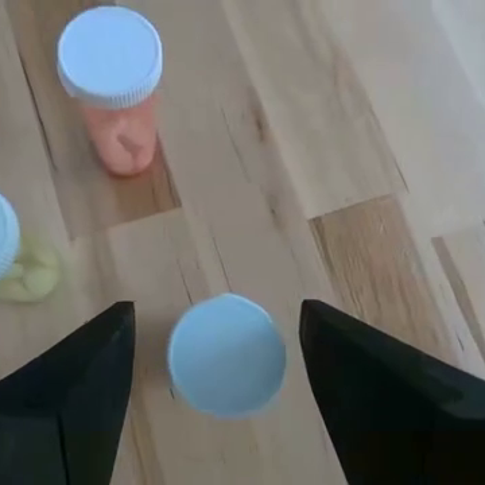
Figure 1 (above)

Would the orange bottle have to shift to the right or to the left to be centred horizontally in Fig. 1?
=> right
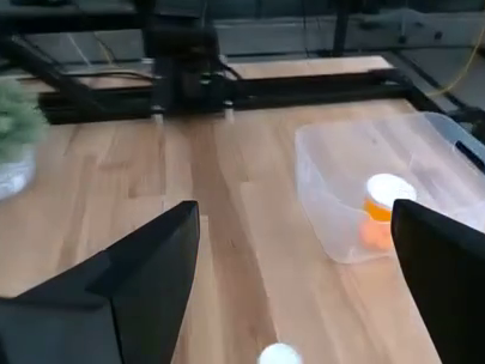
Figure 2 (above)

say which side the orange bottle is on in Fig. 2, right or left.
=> right
